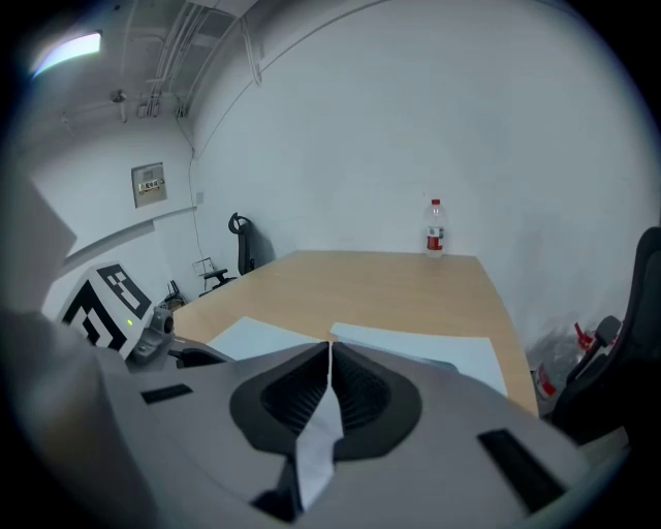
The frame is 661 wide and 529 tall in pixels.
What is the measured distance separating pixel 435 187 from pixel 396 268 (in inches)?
14.38

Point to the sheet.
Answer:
[317, 445]

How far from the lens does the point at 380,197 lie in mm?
652

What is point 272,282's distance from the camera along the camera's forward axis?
605mm

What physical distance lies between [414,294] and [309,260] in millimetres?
539

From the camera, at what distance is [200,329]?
0.357 metres

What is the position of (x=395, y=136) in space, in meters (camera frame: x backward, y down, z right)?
(-0.511, -0.526, 0.254)

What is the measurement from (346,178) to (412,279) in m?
0.552

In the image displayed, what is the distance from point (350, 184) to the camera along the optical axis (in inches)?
27.42

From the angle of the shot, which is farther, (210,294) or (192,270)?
(192,270)

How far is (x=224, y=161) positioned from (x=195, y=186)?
1.126 metres

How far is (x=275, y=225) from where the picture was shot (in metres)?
1.079

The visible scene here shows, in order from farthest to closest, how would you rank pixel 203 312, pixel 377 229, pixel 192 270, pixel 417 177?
pixel 192 270 > pixel 377 229 > pixel 417 177 > pixel 203 312

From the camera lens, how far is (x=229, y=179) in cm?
118.8

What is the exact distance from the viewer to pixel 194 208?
5.556 ft

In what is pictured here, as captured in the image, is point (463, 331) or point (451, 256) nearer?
point (463, 331)

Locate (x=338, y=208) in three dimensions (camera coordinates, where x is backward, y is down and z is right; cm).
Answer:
(-78.0, -29.2, 2.5)

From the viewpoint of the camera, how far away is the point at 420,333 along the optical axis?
0.875ft
